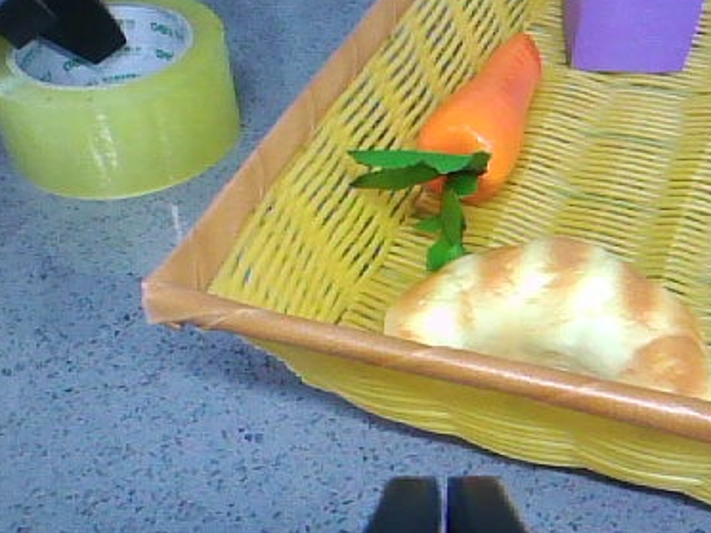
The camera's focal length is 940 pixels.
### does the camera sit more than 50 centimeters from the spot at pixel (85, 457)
no

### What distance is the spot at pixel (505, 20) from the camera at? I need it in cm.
approx. 48 centimeters

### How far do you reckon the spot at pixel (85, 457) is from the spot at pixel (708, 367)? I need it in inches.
approx. 8 inches

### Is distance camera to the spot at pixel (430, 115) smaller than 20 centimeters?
no

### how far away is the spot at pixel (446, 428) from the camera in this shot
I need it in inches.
approx. 12 inches

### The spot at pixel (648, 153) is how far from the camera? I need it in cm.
approx. 43 centimeters

